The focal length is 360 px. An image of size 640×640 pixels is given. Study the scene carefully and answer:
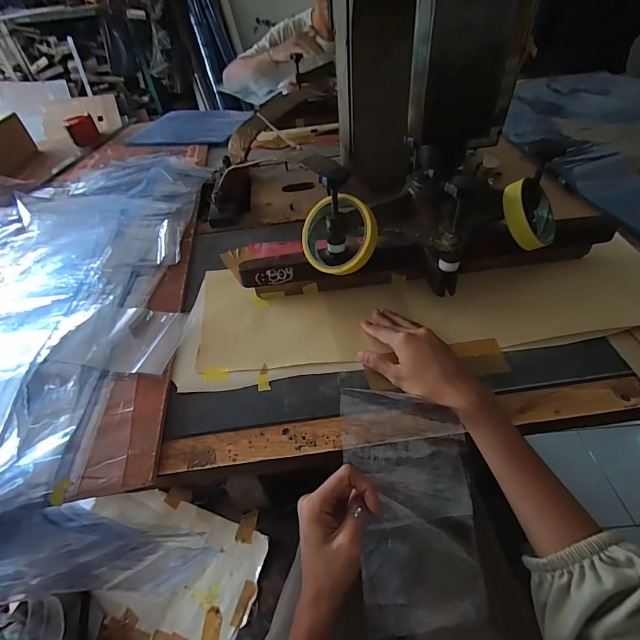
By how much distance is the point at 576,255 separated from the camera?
515 mm

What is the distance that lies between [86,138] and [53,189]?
33.4cm

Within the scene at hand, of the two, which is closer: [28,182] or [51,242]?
[51,242]

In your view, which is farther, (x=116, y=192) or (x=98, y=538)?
(x=116, y=192)

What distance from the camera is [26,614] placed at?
764 millimetres

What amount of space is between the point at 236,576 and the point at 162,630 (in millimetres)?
208

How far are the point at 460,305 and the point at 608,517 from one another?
3.348 ft

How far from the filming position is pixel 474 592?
0.280 metres

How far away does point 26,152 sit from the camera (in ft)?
3.304

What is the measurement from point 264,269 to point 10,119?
1018 millimetres

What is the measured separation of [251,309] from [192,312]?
0.080m

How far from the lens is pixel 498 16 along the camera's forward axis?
0.302m

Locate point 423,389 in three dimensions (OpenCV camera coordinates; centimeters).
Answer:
(9.8, 6.6, 34.6)

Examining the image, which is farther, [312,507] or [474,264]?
[474,264]

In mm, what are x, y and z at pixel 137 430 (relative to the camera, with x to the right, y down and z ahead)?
(-181, 110, 362)

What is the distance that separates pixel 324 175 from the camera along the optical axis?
15.28 inches

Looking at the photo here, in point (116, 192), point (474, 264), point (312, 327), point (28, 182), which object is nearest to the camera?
point (312, 327)

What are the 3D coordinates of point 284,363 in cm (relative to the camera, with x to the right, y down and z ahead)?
(-4.1, 5.0, 41.7)

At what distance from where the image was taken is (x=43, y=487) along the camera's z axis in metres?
0.316

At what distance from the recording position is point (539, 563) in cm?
28.5

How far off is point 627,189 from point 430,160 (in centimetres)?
45.2

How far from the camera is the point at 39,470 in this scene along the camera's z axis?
32.4cm

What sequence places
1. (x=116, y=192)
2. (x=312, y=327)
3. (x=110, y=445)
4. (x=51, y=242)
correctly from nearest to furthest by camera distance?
(x=110, y=445) → (x=312, y=327) → (x=51, y=242) → (x=116, y=192)
